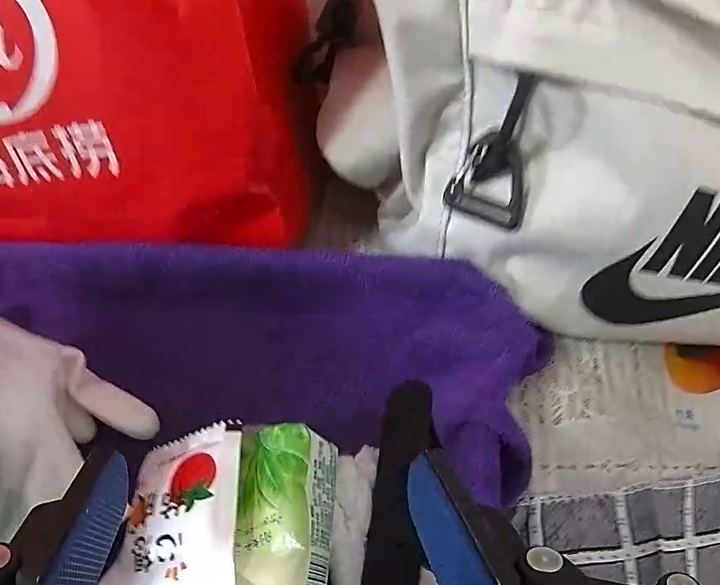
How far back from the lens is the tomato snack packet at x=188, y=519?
5.8 inches or so.
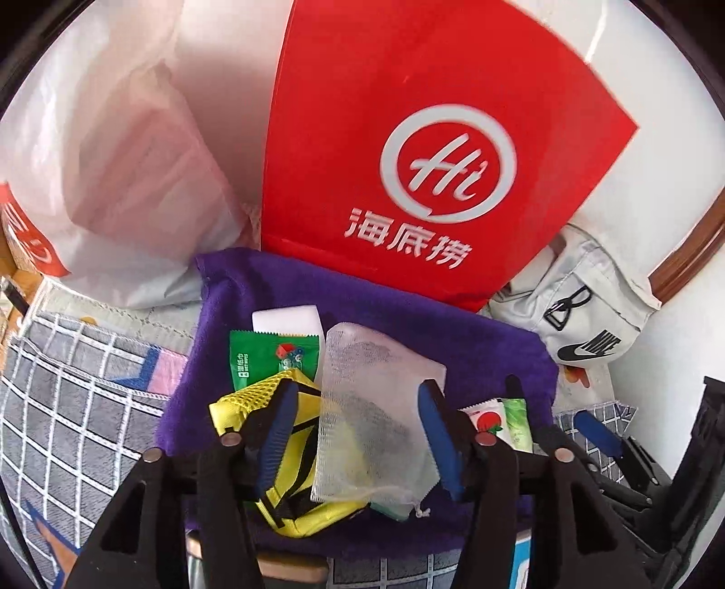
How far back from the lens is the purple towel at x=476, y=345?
10.7 inches or so.
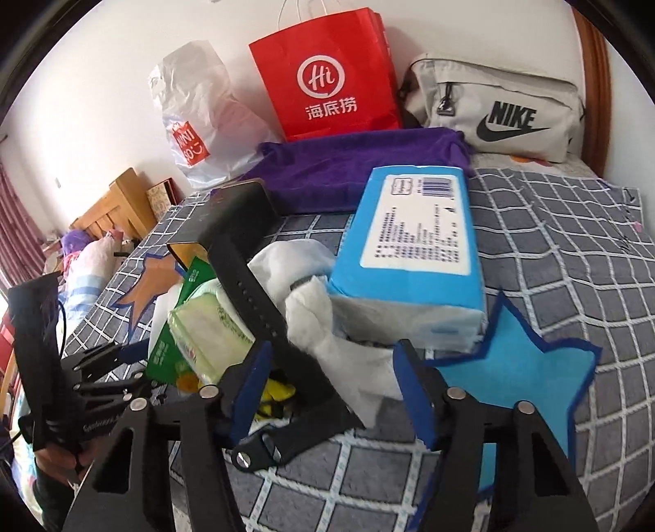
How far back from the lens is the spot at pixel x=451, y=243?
5.5 inches or so.
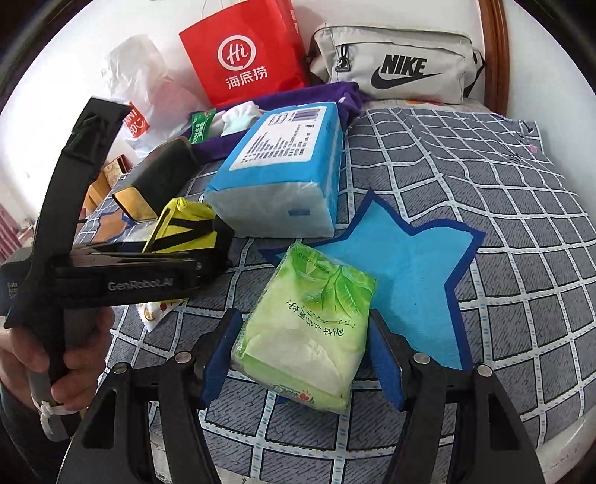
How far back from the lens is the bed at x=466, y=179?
6.6 inches or so.
